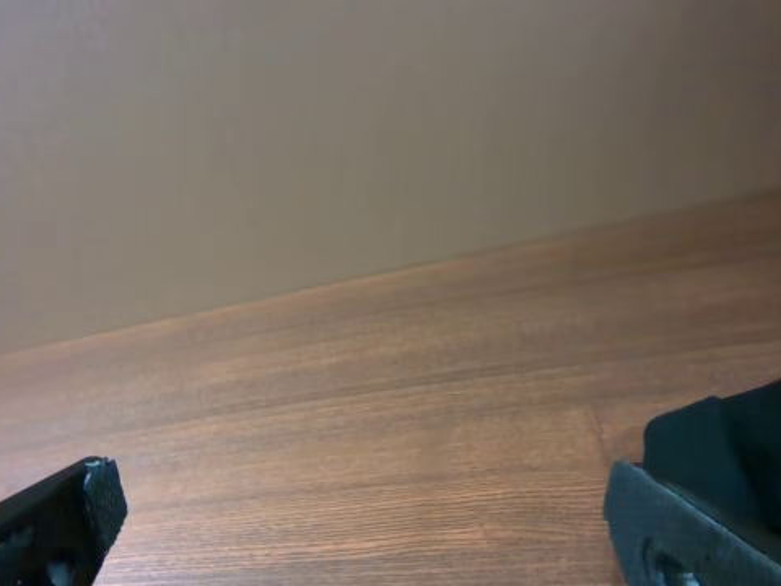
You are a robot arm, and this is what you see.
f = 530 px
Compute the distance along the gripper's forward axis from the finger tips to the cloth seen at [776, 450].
Roughly 150 mm.

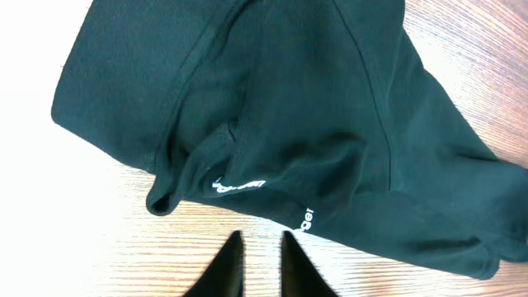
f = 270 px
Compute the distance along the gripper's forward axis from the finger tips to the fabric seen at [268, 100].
Roughly 127 mm.

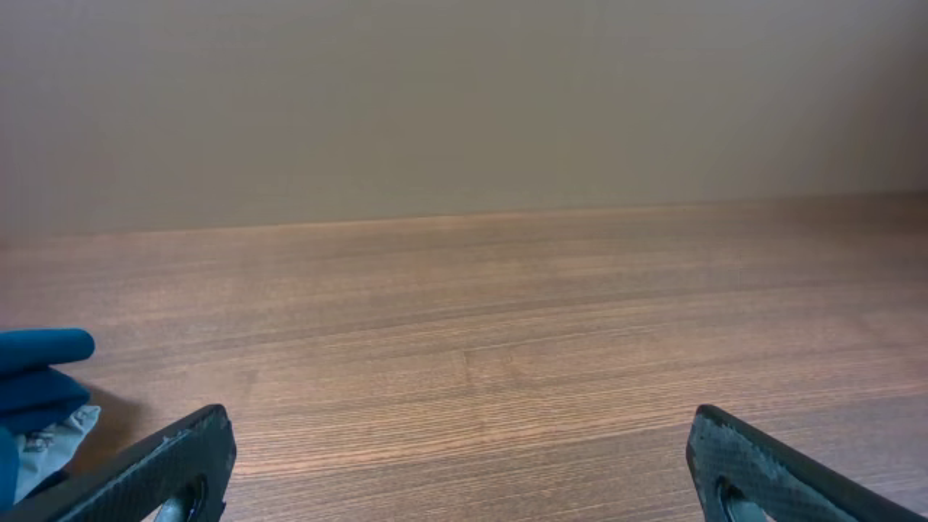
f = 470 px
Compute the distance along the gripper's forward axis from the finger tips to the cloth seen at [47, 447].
Roughly 125 mm.

